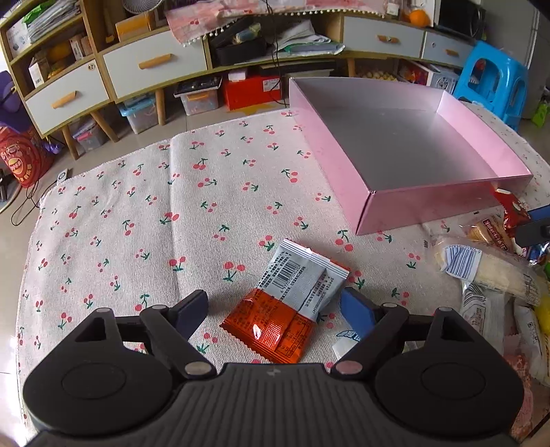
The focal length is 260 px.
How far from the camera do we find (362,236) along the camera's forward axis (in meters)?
0.18

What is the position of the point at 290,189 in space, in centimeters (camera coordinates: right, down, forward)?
(1.5, -3.7, 21.4)

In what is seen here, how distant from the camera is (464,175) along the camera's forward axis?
22.7 centimetres

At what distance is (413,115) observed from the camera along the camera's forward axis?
0.30 meters

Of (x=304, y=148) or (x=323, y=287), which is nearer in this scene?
(x=323, y=287)

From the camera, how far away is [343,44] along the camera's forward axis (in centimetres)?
78.5

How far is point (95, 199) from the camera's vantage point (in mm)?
226

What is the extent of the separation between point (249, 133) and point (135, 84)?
0.79m

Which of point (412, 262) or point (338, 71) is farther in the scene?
point (338, 71)

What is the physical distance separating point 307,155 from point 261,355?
0.601ft

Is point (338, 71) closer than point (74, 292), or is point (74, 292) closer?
point (74, 292)

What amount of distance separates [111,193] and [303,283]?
21.6 cm

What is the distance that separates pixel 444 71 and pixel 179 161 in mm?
1482

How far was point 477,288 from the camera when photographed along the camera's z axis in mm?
131

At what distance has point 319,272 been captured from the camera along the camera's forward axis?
158 millimetres

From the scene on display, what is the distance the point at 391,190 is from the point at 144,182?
222mm

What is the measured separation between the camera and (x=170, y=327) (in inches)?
3.19

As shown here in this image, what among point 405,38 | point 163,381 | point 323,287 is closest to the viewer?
point 163,381

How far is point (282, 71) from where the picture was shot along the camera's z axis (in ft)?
2.86

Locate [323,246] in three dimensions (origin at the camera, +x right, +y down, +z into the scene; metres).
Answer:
(0.036, 0.009, 0.180)

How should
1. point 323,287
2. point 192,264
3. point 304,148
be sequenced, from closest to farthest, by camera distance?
point 323,287
point 192,264
point 304,148

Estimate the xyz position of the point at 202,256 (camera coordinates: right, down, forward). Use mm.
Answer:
(-51, 16, 180)

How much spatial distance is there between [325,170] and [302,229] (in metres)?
0.06
